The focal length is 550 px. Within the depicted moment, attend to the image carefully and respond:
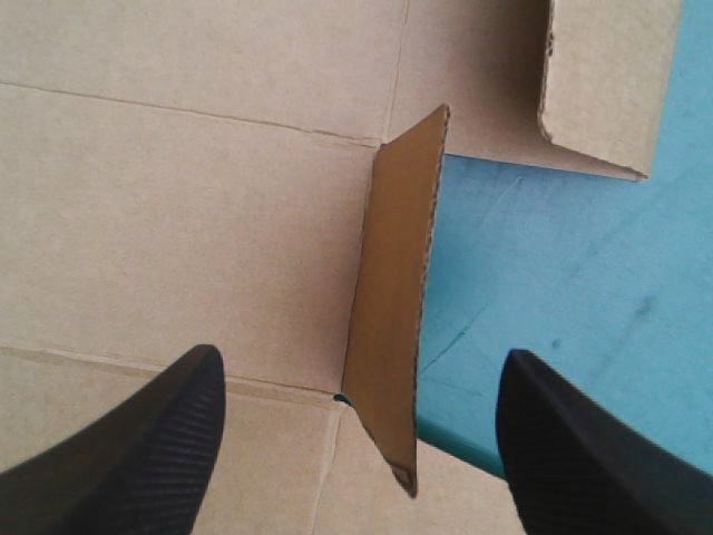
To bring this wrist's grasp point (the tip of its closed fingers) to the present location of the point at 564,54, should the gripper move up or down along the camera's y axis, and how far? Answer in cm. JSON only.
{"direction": "up", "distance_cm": 8.0}

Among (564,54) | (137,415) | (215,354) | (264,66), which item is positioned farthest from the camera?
(264,66)

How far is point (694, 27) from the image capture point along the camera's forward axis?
0.208 metres

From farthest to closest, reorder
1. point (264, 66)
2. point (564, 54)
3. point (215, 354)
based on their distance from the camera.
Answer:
point (264, 66) > point (564, 54) > point (215, 354)

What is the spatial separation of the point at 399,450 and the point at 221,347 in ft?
0.364

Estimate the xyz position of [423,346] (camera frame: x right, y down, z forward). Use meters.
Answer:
(0.028, 0.042, 0.222)

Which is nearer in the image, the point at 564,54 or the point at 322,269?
the point at 564,54

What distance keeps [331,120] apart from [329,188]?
26 mm

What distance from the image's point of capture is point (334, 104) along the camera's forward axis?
0.699 feet

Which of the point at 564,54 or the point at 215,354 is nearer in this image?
the point at 215,354

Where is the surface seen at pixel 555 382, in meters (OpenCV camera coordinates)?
(0.037, 0.026, 0.102)

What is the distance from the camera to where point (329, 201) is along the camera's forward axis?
0.710 ft

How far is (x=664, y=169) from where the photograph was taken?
21.3cm

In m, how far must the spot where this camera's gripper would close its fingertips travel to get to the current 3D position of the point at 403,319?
0.026

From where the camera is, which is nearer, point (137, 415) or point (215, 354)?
point (137, 415)

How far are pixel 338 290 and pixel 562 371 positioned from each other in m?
0.095

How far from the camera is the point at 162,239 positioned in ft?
0.720

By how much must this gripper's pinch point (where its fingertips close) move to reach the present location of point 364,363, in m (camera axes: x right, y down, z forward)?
(0.002, 0.009, 0.062)

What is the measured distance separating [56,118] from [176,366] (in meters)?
0.155

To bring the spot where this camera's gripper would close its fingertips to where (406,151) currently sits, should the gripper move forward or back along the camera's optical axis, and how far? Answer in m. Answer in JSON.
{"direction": "forward", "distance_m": 0.043}

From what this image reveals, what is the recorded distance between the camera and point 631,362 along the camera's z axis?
0.220 meters

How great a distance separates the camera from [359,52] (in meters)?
0.211

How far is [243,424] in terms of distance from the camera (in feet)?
0.742

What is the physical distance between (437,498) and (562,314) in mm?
91

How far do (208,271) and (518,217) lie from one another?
0.124m

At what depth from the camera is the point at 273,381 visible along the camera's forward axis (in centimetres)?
22.4

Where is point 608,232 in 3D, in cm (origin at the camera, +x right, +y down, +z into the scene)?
(9.8, -0.4, 21.5)
